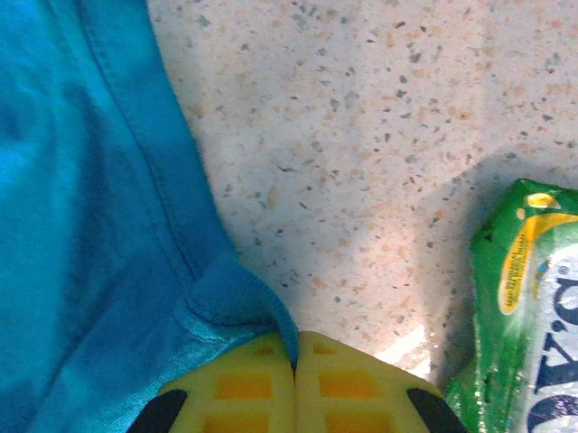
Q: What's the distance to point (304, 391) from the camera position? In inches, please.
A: 2.5 in
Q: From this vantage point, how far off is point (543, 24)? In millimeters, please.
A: 114 mm
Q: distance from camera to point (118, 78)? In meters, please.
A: 0.112 m
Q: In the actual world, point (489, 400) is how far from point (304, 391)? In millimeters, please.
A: 81 mm
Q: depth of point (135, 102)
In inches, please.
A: 4.4 in
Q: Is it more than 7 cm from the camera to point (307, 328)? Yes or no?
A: yes
